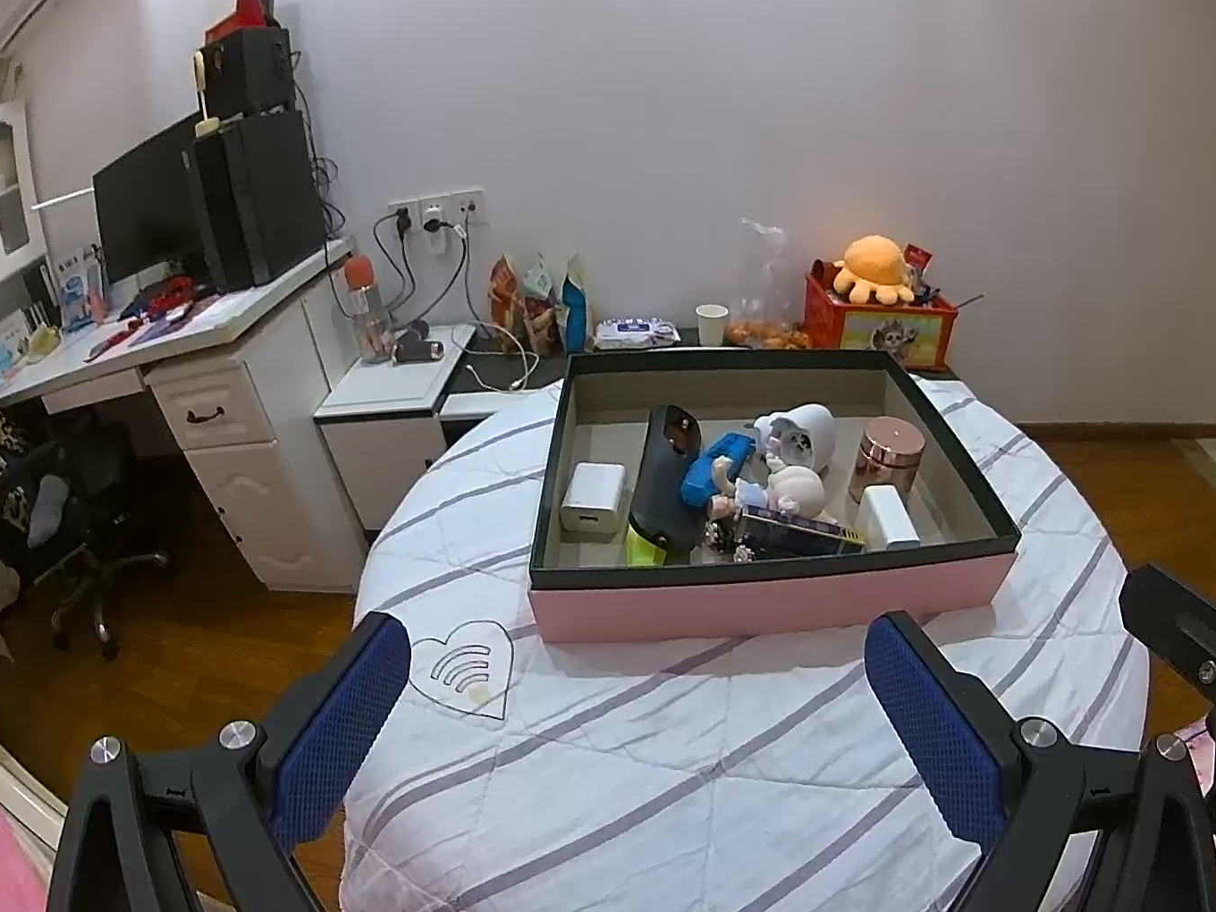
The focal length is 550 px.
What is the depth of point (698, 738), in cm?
24.7
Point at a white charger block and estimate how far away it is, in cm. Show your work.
Position in the image: (592, 494)
Opposite edges: (590, 535), (596, 462)
Apparent size = sqrt((596 - 590)**2 + (535 - 462)**2) = 73 px
True size ~ 5.2 cm
Depth = focal length * true size / apparent size = 550 * 5.2 / 73 = 39.2 cm
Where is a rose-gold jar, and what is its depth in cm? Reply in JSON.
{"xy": [889, 454], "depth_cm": 33.9}
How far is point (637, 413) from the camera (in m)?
0.47
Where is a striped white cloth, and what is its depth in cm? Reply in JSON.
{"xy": [690, 763], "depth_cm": 23.6}
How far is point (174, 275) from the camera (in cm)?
106.7
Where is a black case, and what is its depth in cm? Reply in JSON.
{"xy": [668, 477], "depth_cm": 36.2}
